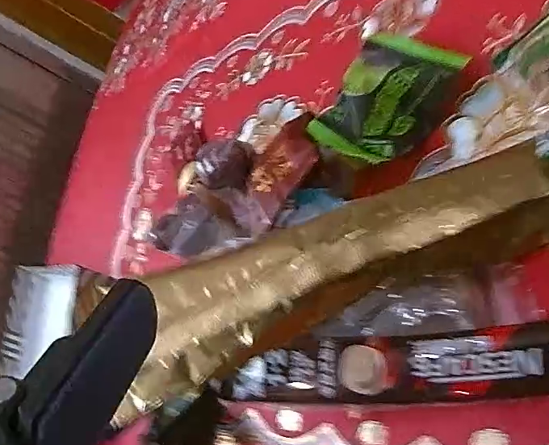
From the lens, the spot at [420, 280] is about 0.155 m away.
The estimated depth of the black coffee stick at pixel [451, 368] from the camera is 0.142 m.
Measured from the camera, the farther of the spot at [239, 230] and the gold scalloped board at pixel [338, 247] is the spot at [239, 230].
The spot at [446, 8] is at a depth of 0.216 m.
